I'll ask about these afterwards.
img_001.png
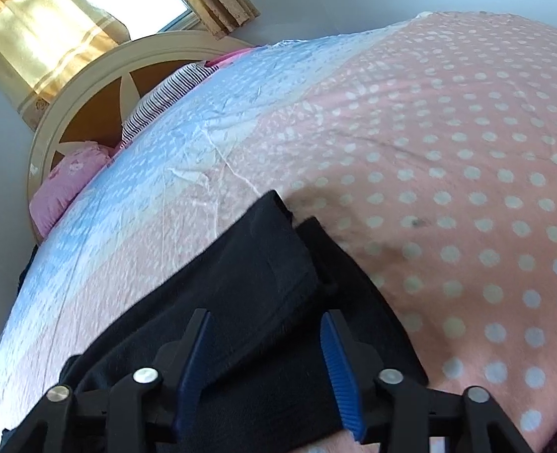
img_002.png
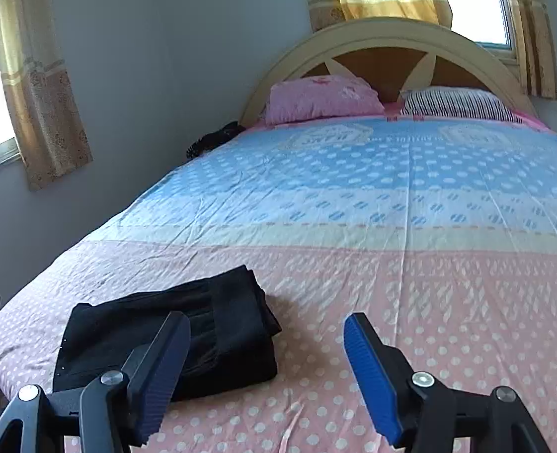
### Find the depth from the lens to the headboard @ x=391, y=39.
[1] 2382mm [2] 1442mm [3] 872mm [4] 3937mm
2

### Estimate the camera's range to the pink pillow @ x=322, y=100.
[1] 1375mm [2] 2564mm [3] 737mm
1

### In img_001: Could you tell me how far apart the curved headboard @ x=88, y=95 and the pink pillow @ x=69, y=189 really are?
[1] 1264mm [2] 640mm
2

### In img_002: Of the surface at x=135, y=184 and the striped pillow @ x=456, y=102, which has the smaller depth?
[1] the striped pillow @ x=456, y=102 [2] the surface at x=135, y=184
1

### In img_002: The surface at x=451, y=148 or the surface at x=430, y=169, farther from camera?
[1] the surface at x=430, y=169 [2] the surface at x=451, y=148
2

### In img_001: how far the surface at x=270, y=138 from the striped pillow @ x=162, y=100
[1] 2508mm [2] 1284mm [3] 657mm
2

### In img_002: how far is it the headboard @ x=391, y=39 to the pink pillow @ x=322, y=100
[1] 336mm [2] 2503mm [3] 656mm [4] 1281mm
3

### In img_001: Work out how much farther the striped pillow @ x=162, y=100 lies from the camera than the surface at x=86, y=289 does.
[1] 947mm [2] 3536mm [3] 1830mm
1

